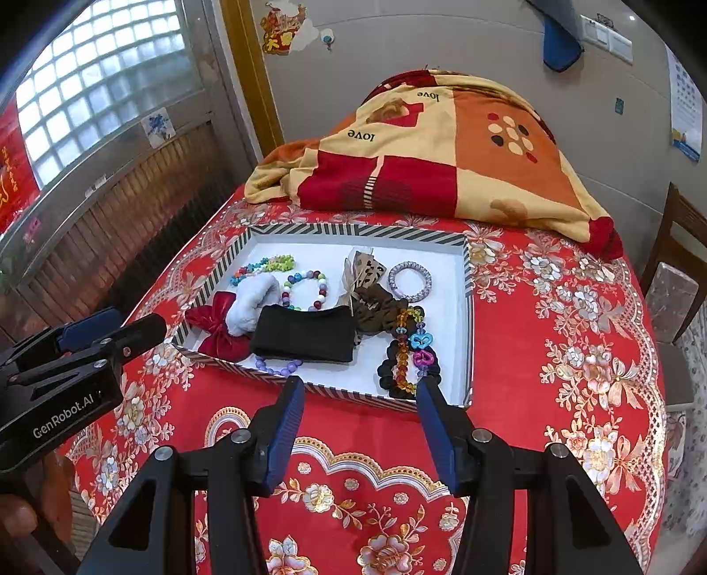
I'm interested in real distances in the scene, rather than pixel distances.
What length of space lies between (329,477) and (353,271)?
0.710 feet

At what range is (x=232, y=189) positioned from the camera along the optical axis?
2.230 ft

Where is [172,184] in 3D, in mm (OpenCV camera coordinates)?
(-442, -311, 491)

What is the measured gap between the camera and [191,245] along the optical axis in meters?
0.468

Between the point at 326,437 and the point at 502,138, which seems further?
the point at 502,138

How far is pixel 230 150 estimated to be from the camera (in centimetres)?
62.2

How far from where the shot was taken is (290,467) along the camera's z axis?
0.215m

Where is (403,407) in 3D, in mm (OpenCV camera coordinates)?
(41, 80, 221)

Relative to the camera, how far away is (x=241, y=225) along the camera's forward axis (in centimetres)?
47.4

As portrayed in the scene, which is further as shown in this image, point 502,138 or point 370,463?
point 502,138

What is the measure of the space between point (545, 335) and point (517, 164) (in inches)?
12.65

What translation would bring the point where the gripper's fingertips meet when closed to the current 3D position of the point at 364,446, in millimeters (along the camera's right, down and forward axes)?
(6, 82, 93)

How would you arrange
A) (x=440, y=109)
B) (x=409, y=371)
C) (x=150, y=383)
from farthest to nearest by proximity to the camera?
(x=440, y=109), (x=150, y=383), (x=409, y=371)

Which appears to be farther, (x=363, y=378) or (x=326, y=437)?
(x=363, y=378)

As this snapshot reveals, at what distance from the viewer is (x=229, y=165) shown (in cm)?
64.1

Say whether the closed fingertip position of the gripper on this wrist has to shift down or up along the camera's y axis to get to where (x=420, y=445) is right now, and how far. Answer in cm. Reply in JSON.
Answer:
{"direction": "down", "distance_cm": 8.0}

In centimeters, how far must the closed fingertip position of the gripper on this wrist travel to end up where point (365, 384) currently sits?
13.2

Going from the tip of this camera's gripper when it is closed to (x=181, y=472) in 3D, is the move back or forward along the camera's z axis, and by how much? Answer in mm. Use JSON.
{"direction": "back", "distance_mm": 71}

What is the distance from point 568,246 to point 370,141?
0.401 meters

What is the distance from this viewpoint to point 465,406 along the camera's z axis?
0.657 ft

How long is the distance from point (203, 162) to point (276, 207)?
1.044ft

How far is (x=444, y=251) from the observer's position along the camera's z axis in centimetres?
34.9

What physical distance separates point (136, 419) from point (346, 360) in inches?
11.65

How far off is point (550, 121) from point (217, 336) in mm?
871

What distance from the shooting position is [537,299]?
0.292 metres

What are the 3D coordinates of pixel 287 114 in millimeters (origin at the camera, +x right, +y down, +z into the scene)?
(-218, -637, 681)

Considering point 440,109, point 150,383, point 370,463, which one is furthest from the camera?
point 440,109
